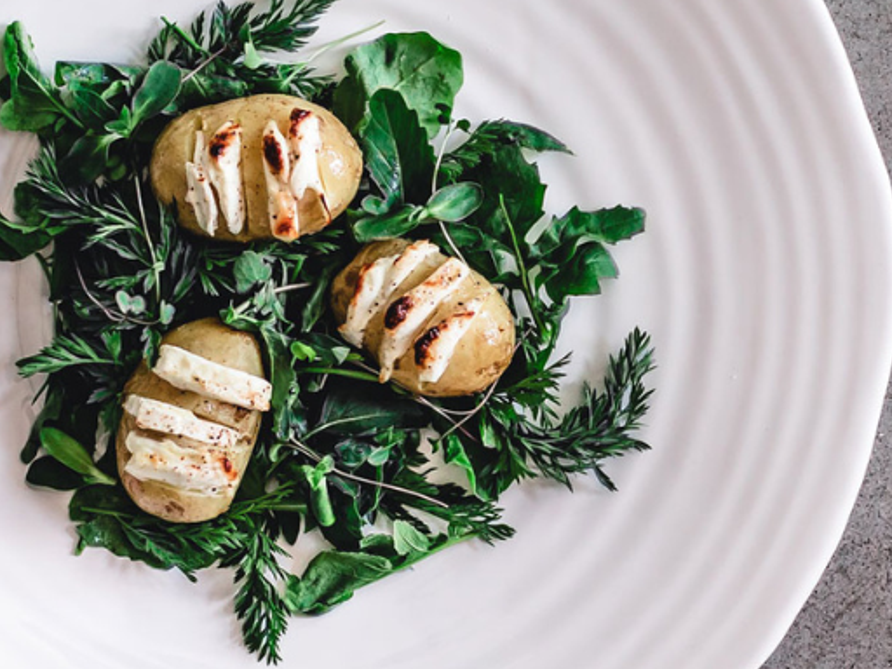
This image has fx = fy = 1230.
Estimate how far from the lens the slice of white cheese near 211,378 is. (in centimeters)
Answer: 29 centimeters
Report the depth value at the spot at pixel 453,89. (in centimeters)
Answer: 32 centimeters
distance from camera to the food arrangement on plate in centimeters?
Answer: 32 centimeters
